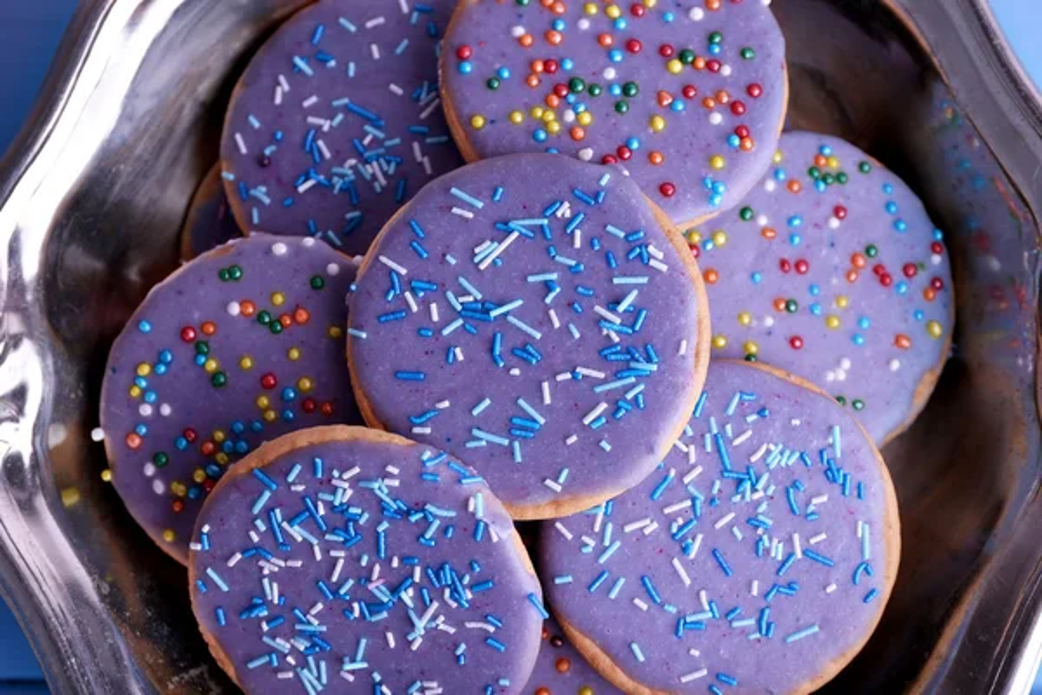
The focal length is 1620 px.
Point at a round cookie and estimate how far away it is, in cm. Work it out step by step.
Location: (532, 329)
Opposite edges: (386, 228), (678, 433)
Size in the image = √((678 - 386)² + (433 - 228)²) = 357 px
Real size ≈ 6.3 cm
Depth = focal length × real size / size in the image = 1620 × 6.3 / 357 = 28.6 cm
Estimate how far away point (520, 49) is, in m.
0.30
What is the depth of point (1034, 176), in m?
0.28
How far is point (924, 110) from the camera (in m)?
0.31
